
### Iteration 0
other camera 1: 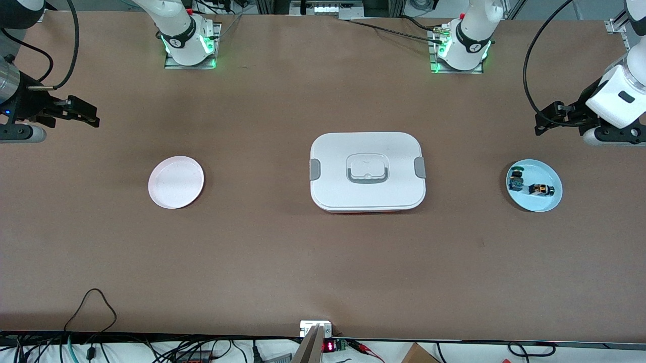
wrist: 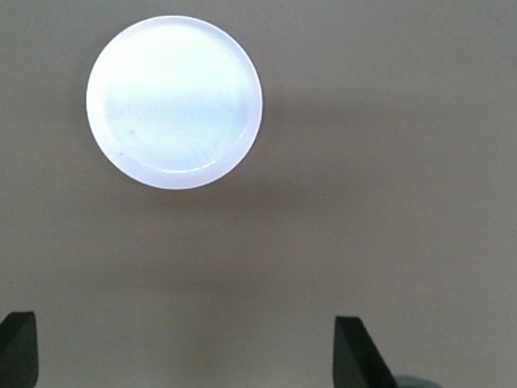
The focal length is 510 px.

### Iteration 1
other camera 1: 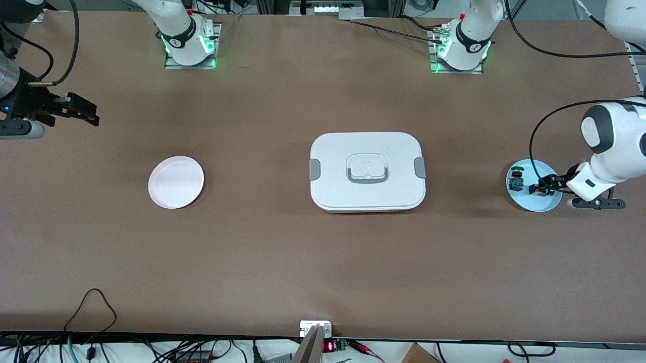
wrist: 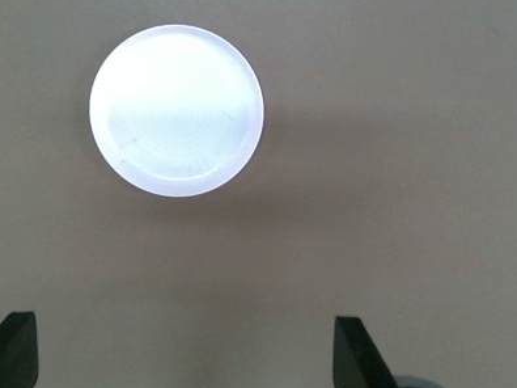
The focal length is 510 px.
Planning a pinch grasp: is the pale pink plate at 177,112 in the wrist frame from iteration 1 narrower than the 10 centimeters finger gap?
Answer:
no
